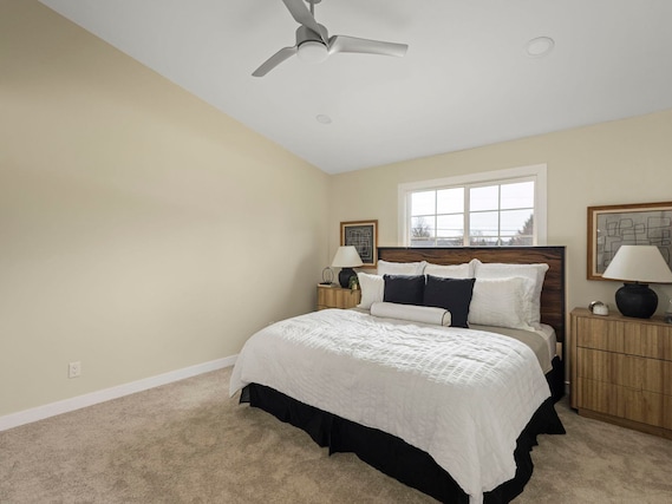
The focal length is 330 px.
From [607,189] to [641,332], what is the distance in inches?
49.4

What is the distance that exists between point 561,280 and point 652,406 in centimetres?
112

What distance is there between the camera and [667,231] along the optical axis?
261 cm

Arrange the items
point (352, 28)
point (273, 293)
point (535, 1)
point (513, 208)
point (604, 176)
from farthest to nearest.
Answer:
1. point (273, 293)
2. point (513, 208)
3. point (604, 176)
4. point (352, 28)
5. point (535, 1)

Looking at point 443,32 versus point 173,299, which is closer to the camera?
point 443,32

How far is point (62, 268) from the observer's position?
2714 millimetres

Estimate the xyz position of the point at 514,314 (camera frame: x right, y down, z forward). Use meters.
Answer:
(1.47, 0.52, 2.72)

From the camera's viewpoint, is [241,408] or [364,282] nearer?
[241,408]

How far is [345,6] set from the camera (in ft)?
7.17

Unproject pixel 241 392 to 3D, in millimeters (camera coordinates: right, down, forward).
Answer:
(-788, 1174, 2788)

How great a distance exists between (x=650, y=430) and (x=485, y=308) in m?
1.33

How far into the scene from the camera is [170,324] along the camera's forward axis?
338 centimetres

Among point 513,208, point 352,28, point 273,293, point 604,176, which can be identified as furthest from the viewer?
point 273,293

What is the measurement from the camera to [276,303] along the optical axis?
4393mm

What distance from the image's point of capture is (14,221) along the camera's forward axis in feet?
8.24

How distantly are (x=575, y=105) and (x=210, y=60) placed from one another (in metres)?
3.13

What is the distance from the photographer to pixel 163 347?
3335mm

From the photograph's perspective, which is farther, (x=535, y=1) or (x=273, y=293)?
(x=273, y=293)

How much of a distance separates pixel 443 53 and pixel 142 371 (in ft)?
12.3

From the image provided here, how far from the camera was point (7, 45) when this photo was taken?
2.48 m

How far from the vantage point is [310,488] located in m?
1.82

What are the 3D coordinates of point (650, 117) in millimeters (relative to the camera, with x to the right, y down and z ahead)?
(2592, -1110, 2711)

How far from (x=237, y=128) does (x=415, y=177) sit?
2.20 m
